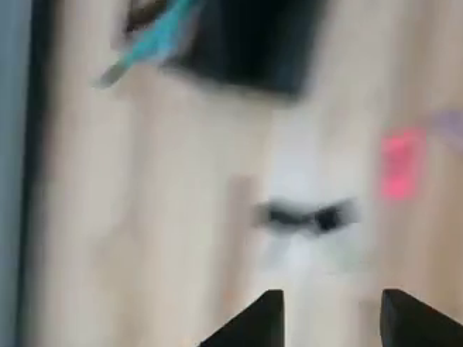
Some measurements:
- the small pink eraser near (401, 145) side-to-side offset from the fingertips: right 0.073 m
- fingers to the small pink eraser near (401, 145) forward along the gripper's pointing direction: 0.261 m
